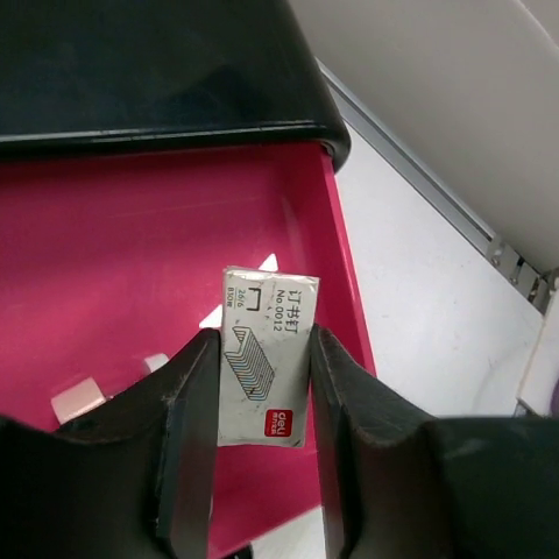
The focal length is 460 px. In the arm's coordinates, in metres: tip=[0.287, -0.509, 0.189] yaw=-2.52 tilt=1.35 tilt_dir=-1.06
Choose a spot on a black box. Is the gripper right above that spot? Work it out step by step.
Black box: at (108, 70)
Where the gripper would land: (268, 335)
Error right in the picture ~ -0.063 m
Error up in the picture ~ 0.077 m
Picture right, in the arm's axes = (cos(yaw), sin(yaw)) = (cos(-2.52), sin(-2.52)) = (-0.813, -0.582)
Picture up, in the arm's axes = (-sin(yaw), cos(yaw)) = (0.582, -0.813)
Move = error right * picture right + error up * picture up = -0.063 * (-0.813, -0.582) + 0.077 * (0.582, -0.813) = (0.096, -0.026) m
Target = tip + move = (0.287, -0.509) + (0.096, -0.026) = (0.383, -0.535) m
Length of the move = sqrt(0.096**2 + (-0.026)**2) = 0.099 m
Lined up (within 0.02 m)? 0.099 >= 0.02, so no
